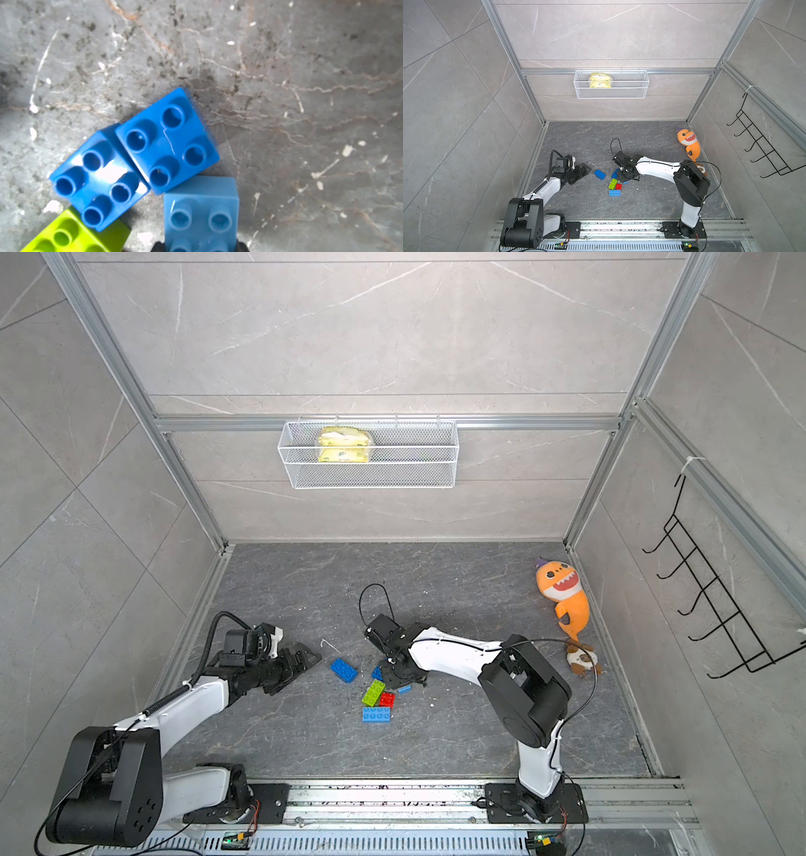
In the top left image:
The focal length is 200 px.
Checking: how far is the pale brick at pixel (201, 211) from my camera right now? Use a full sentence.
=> Seen from the camera, the pale brick at pixel (201, 211) lies at a depth of 84 mm.
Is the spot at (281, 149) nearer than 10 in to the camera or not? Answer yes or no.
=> Yes
